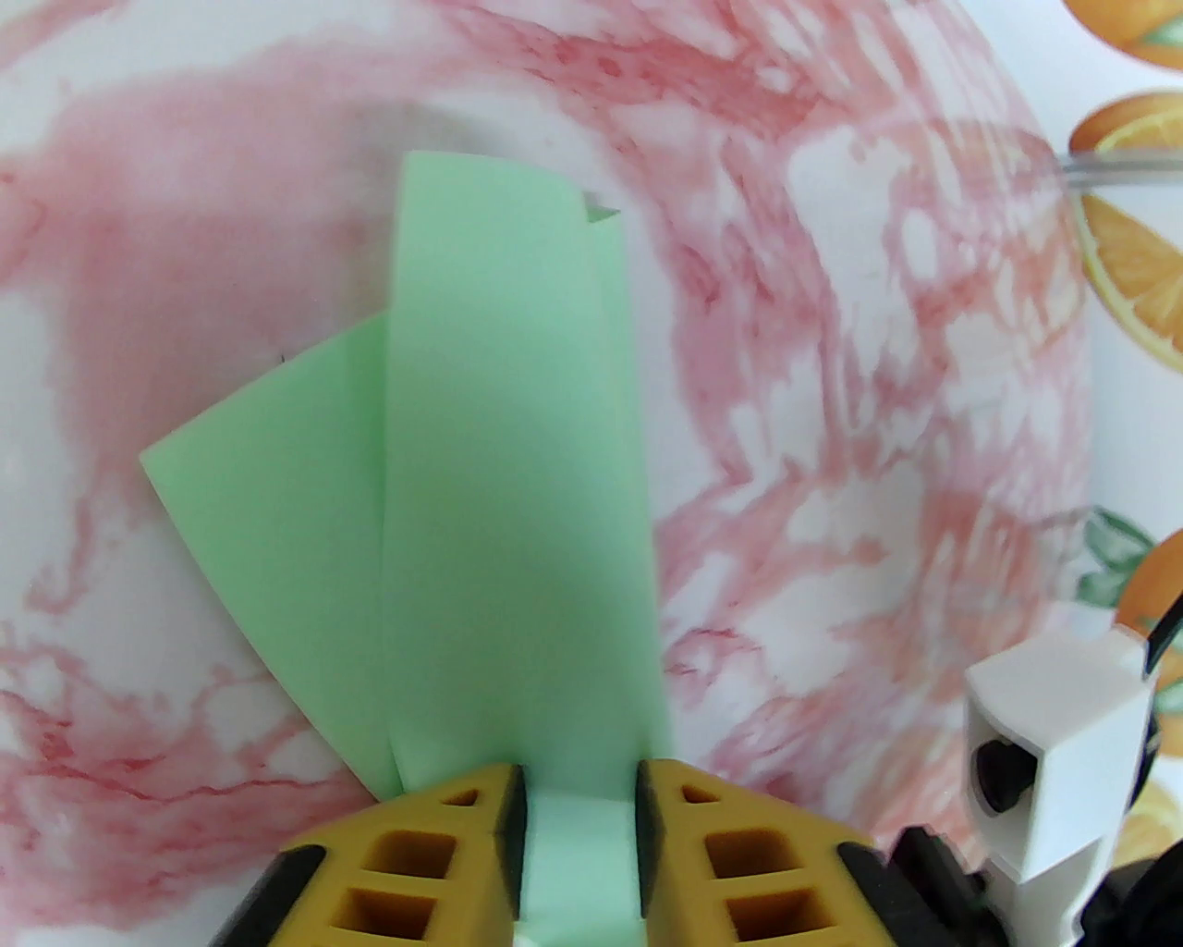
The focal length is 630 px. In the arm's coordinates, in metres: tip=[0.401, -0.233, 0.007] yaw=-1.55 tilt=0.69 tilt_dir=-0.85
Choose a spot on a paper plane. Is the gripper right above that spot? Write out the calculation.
Paper plane: at (499, 463)
Where the gripper would land: (541, 765)
Error right in the image ≈ -0.008 m
Error up in the image ≈ 0.048 m
Image right, in the arm's axes = (cos(yaw), sin(yaw)) = (cos(-1.55), sin(-1.55)) = (0.021, -1.000)
Image up, in the arm's axes = (-sin(yaw), cos(yaw)) = (1.000, 0.021)
Move = error right × image right + error up × image up = -0.008 × (0.021, -1.000) + 0.048 × (1.000, 0.021) = (0.048, 0.009) m
Target = tip + move = (0.401, -0.233) + (0.048, 0.009) = (0.449, -0.224) m
Distance to move = √(0.048² + 0.009²) = 0.049 m
Lined up (within 0.02 m)? 0.049 ≥ 0.02, so no
